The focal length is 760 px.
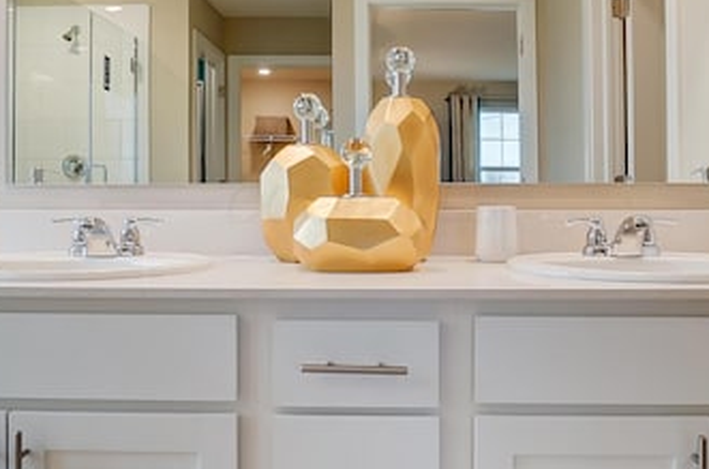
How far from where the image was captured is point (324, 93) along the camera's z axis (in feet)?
5.34

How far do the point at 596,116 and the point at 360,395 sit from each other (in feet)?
2.84

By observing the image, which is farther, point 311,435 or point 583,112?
point 583,112

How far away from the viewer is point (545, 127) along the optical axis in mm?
1611

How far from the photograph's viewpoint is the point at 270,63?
1.62 meters

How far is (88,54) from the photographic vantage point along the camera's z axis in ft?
5.44

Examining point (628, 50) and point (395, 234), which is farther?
point (628, 50)

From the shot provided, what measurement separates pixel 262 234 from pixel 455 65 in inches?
21.6

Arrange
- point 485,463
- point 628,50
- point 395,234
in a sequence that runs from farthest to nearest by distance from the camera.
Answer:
point 628,50, point 395,234, point 485,463

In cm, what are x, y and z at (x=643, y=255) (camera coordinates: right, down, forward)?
(55, 4, 144)

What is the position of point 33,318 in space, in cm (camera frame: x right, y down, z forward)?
(-47, 12, 113)

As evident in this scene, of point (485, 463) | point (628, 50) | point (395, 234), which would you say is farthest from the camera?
point (628, 50)

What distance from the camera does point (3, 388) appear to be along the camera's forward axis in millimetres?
1132

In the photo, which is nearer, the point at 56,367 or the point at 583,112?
the point at 56,367

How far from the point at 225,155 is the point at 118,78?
0.29 m

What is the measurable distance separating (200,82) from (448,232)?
0.63 meters

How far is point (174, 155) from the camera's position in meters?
1.67

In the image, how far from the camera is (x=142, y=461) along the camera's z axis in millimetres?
1129

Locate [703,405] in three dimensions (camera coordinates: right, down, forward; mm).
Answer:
(492, 240, 1080)

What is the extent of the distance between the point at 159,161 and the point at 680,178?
3.68 ft

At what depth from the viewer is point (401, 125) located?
4.95 ft

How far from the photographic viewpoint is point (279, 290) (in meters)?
1.10

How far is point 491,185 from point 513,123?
0.46 feet
